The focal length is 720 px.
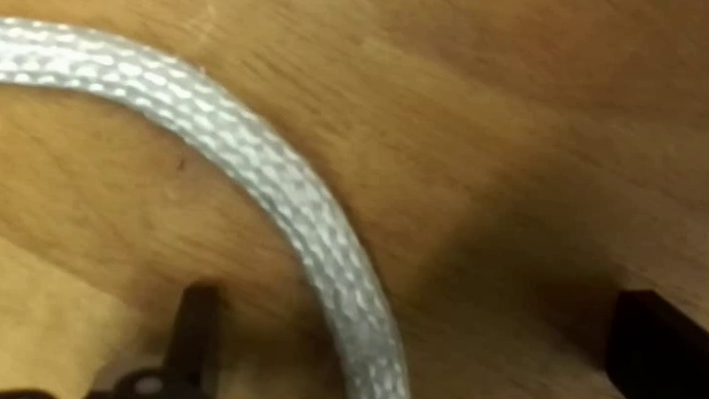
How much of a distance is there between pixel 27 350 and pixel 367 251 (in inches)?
3.12

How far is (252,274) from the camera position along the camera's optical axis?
6.20 inches

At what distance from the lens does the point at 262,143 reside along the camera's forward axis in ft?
0.472

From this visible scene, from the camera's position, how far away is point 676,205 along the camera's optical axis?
16.3 cm

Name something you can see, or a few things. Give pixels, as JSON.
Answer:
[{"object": "bigger rope", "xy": [280, 172]}]

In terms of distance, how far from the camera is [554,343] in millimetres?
165

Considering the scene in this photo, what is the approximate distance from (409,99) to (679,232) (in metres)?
0.065

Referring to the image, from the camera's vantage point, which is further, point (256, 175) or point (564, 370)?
point (564, 370)

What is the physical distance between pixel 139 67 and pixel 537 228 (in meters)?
0.091

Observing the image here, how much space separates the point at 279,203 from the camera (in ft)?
0.481

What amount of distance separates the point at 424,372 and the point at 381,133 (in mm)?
54

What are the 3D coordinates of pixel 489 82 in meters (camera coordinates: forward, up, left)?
(0.156, 0.025, -0.028)

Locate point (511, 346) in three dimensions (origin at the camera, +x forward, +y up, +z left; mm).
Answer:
(164, -33, -34)

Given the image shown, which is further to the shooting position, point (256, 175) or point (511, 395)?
point (511, 395)

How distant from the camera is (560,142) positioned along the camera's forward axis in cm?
15.9

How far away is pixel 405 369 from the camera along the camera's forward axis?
0.158 meters

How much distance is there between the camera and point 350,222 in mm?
158
